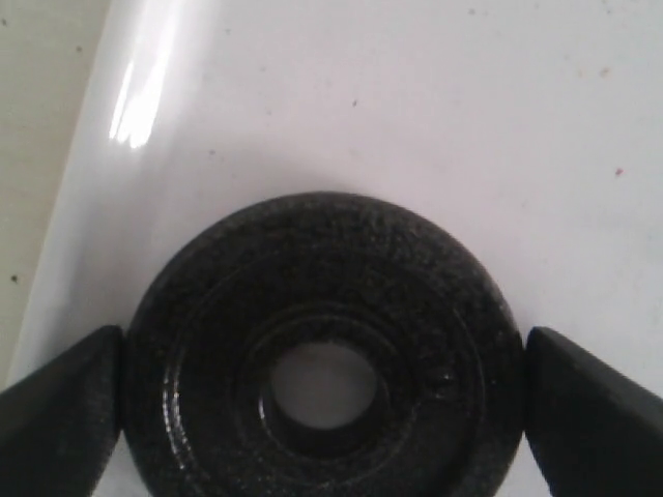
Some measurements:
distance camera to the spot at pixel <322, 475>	108 mm
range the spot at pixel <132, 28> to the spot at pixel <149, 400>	78 mm
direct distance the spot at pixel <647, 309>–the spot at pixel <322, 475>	87 mm
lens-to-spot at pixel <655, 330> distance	126 mm
